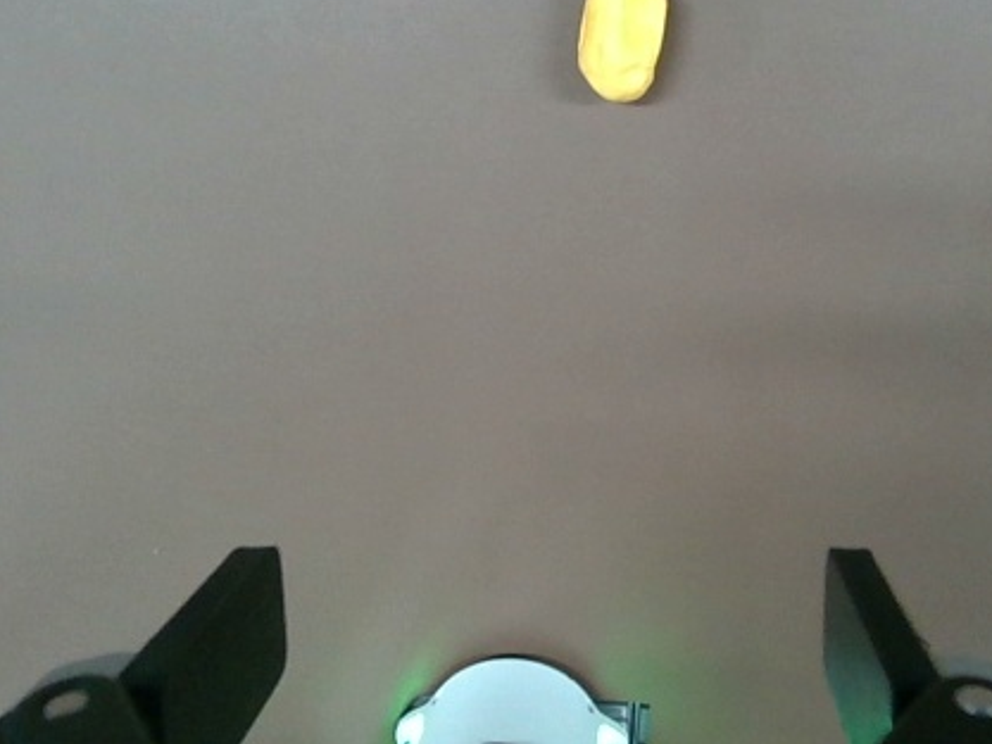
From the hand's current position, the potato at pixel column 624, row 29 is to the right.
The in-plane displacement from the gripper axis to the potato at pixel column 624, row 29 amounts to 0.016 m right and 0.168 m up.
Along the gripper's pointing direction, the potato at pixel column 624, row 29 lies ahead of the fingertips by 0.413 m.
